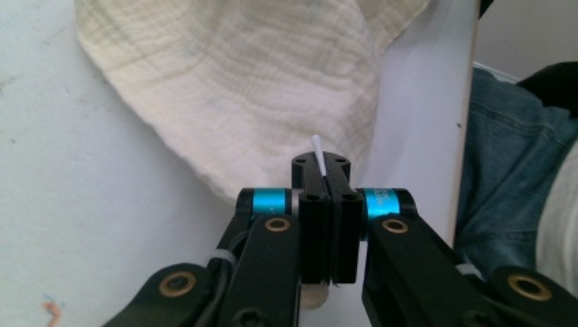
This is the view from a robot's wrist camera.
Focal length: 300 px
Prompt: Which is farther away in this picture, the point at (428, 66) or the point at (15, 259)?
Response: The point at (428, 66).

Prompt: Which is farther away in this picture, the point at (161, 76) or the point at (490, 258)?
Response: The point at (490, 258).

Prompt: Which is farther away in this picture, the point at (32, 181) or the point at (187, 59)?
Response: The point at (187, 59).

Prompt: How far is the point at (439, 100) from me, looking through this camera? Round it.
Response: 19 centimeters.

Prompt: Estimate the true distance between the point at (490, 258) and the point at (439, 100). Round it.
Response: 15 centimeters.

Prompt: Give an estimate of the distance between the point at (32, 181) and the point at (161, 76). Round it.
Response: 8 centimeters.

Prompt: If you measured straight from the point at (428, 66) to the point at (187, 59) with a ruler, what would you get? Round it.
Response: 16 centimeters.

